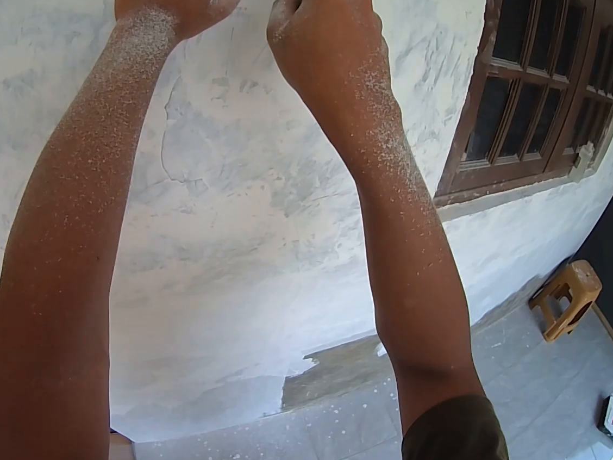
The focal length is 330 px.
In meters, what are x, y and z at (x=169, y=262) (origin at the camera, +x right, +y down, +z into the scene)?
(-0.198, 0.050, 0.457)

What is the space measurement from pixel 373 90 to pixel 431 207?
0.088 meters

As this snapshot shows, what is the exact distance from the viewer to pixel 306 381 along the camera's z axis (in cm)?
112.5

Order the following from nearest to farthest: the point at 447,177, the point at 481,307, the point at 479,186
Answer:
the point at 447,177, the point at 479,186, the point at 481,307

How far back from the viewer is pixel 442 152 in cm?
50.9

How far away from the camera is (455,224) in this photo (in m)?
0.674

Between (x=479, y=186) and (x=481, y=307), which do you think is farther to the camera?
(x=481, y=307)

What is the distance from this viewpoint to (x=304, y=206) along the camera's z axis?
0.476m

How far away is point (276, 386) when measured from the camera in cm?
105.3

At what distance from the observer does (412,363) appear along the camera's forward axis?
0.263 metres

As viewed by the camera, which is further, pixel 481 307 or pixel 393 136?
pixel 481 307

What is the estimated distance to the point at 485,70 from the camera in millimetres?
467

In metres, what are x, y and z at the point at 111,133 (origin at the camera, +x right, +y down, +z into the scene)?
(-0.111, -0.055, 0.163)

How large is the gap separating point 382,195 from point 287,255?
0.355 m

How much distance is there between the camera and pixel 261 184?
0.418 m

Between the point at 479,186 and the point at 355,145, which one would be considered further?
the point at 479,186

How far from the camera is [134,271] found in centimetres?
44.1

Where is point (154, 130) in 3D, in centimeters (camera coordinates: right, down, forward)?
(-15.5, -10.4, 30.9)

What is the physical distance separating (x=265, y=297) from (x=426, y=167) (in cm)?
36.4

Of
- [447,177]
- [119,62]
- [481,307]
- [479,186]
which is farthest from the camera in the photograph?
[481,307]

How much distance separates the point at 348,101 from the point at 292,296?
50.3 centimetres

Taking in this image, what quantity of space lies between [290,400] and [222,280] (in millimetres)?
966

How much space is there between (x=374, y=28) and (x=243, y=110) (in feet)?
0.625
